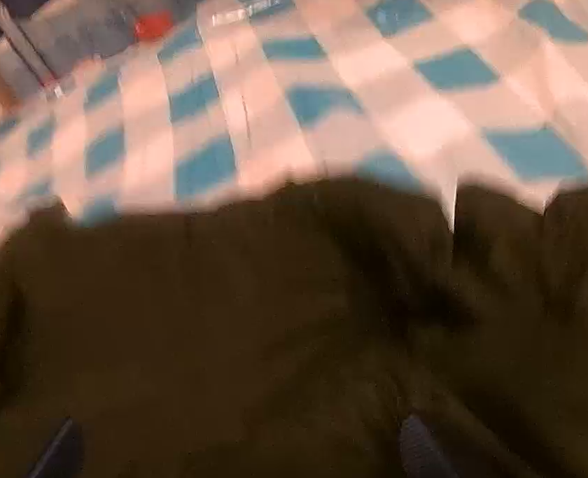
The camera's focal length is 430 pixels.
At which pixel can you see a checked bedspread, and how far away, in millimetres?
(450, 66), 297 millimeters
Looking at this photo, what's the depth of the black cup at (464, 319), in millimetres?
Not visible
